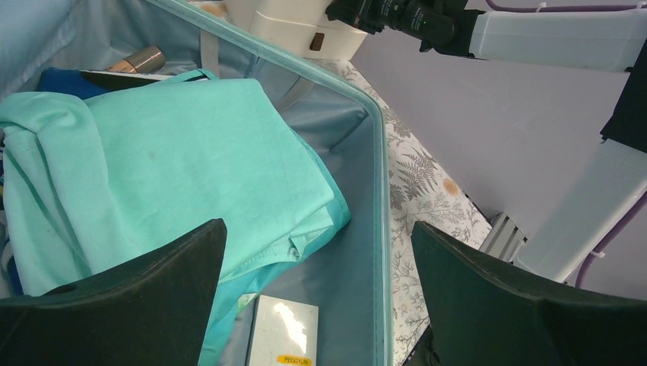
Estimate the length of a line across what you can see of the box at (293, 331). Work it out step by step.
True size ≈ 7.5 cm
Endpoints: (253, 330), (317, 333)
Size in pixels = sqrt((317 - 253)^2 + (333 - 330)^2) = 64 px
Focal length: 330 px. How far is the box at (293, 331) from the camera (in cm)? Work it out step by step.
Distance from the camera = focal length * true size / size in pixels = 330 * 7.5 / 64 = 38.7 cm
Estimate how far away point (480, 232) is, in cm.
66.7
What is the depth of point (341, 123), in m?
0.52
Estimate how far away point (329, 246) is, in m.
0.45
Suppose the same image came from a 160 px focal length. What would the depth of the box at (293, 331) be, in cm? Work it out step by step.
Distance from the camera = focal length * true size / size in pixels = 160 * 7.5 / 64 = 18.8 cm
